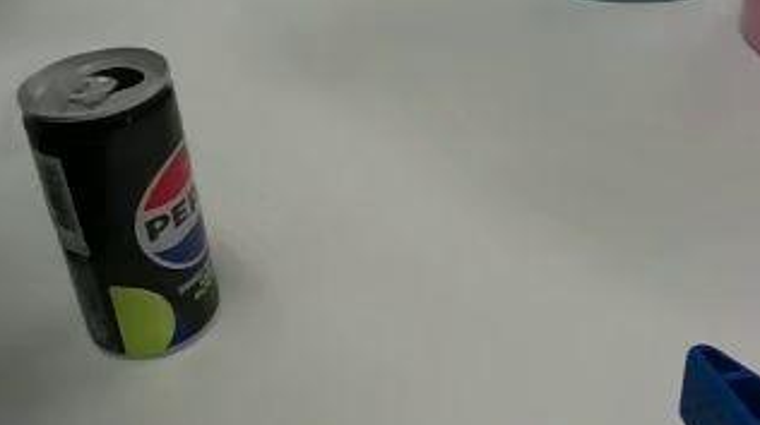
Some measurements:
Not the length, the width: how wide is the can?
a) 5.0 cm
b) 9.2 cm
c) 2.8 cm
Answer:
a
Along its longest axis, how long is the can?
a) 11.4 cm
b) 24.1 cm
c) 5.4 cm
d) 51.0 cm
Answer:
a
